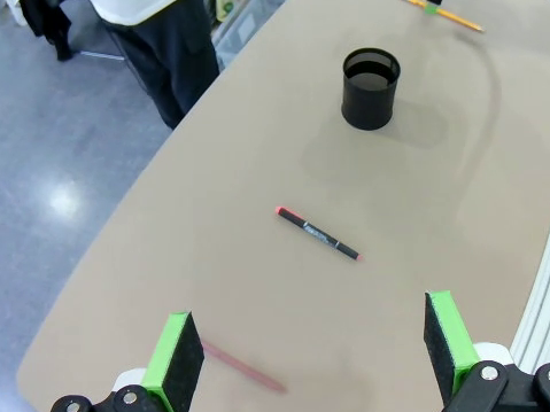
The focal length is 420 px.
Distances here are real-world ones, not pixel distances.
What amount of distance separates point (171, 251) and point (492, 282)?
45.7 centimetres

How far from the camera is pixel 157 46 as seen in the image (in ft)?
3.639

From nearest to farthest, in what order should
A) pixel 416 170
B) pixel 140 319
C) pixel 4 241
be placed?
pixel 140 319 < pixel 416 170 < pixel 4 241

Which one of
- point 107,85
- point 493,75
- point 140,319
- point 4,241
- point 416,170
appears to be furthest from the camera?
point 107,85

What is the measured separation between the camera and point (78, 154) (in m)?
1.870

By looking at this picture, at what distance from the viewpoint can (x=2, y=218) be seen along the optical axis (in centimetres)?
178.1

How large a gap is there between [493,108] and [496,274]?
28.9 cm

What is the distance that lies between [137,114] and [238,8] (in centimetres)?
70.7

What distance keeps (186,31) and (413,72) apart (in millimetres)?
683

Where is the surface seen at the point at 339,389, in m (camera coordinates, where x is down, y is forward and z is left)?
(0.233, 0.490, -0.078)

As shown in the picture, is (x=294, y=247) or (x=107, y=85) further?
(x=107, y=85)

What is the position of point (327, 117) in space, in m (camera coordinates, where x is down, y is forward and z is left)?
(-0.141, 0.651, -0.083)

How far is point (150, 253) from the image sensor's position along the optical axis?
0.594 meters

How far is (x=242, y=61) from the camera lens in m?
0.719

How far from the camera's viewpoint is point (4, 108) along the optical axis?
2095 mm

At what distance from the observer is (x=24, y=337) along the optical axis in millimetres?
1532

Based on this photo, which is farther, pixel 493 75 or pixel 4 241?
pixel 4 241

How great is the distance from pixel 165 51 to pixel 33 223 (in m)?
1.164

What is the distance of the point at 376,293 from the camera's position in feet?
1.752

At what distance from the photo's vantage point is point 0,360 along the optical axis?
1.496 metres

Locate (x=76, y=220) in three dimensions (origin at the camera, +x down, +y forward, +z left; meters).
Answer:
(0.070, 1.725, 0.890)

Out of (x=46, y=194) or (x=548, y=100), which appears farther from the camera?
(x=46, y=194)

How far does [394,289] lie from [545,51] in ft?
1.898
